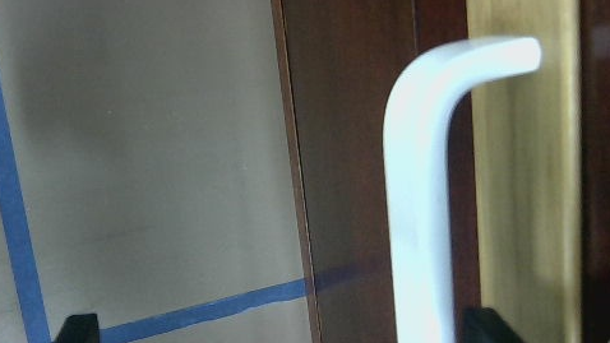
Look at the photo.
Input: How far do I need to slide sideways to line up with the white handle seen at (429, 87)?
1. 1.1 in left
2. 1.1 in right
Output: 2
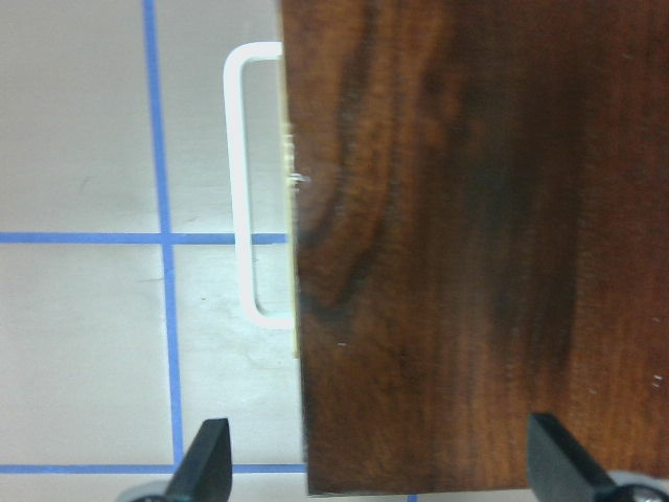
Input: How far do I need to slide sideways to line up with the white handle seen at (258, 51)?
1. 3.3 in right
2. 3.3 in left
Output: 2
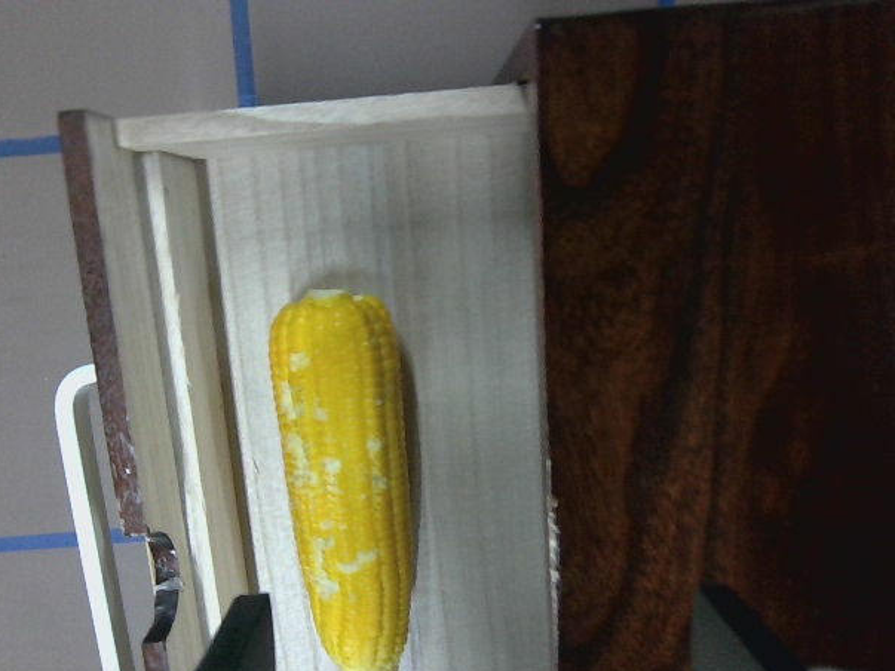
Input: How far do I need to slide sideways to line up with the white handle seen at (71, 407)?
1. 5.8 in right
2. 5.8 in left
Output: 2
